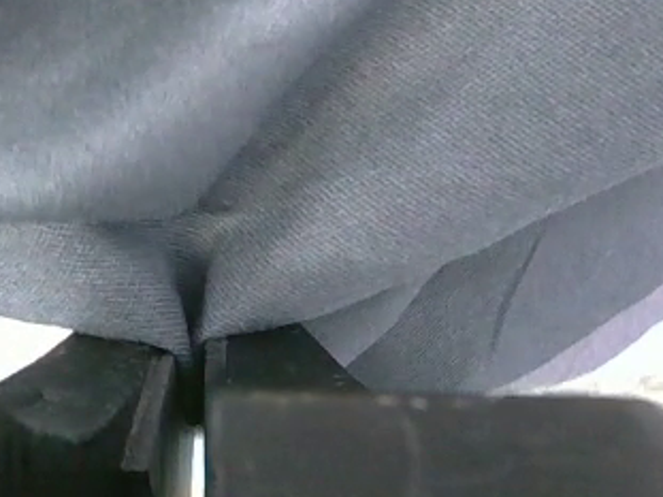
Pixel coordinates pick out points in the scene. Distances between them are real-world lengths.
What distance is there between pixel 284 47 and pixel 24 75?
3.1 centimetres

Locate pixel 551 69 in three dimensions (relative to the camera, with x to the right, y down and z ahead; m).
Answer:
(0.024, -0.020, 0.094)

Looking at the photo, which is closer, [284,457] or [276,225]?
[284,457]

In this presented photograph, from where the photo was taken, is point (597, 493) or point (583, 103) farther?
point (583, 103)

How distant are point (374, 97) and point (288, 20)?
14 millimetres

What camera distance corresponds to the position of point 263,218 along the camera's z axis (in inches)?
3.90

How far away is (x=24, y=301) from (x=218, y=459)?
0.071 m

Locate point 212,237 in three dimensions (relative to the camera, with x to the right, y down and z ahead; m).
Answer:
(-0.014, -0.001, 0.100)

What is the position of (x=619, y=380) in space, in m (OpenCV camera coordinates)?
(0.087, 0.039, 0.273)

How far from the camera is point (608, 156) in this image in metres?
0.099

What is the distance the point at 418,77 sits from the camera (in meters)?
0.095

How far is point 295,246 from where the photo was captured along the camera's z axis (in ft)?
0.322

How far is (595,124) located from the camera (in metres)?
0.097

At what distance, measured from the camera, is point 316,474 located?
0.033 m

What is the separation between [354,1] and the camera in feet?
0.295

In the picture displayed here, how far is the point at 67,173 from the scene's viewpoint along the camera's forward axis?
91mm

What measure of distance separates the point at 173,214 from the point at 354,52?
2.8cm

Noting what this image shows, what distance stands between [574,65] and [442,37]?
15 millimetres

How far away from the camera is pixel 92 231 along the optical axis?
0.315ft

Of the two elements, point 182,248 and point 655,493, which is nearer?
point 655,493

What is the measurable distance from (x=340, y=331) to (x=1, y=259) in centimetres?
4.5
